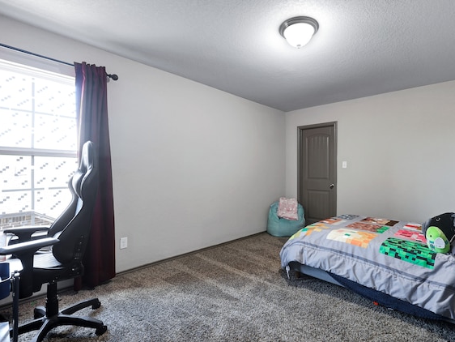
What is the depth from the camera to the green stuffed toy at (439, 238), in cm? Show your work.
Opposite edges: (429, 226), (446, 253)
Physical span across the view ≈ 25.5 cm
Apparent span = √((446 - 429)² + (253 - 226)²) = 32 px
Focal length ≈ 240 px
Depth = focal length × physical span / apparent span = 240 × 25.5 / 32 = 191.2 cm
